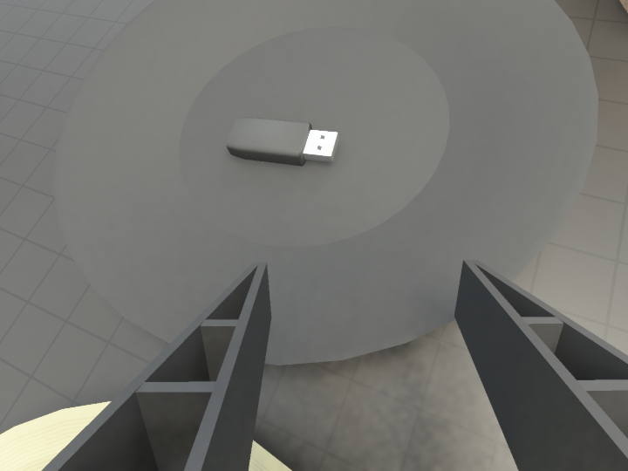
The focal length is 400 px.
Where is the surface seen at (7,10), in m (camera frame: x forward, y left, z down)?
(0.269, 0.207, -0.153)

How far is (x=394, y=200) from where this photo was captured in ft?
0.50

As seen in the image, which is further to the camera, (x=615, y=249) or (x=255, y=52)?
(x=255, y=52)

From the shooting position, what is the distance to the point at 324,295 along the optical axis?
0.13m

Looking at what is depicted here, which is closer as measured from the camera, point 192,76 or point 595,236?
point 595,236

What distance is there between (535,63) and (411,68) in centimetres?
5.0

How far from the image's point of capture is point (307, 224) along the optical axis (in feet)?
0.51

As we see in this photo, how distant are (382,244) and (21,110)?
21.6 cm

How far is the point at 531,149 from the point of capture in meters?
0.14

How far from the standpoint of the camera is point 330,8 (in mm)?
201

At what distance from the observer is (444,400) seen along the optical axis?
0.12 meters

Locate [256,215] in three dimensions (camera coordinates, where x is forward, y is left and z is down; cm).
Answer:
(16.1, 2.3, -0.8)

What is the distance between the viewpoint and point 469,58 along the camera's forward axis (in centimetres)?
16.9

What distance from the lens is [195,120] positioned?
7.44 inches

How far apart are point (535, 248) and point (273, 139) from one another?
0.10 m

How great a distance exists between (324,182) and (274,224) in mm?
26

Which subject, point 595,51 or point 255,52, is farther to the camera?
point 255,52
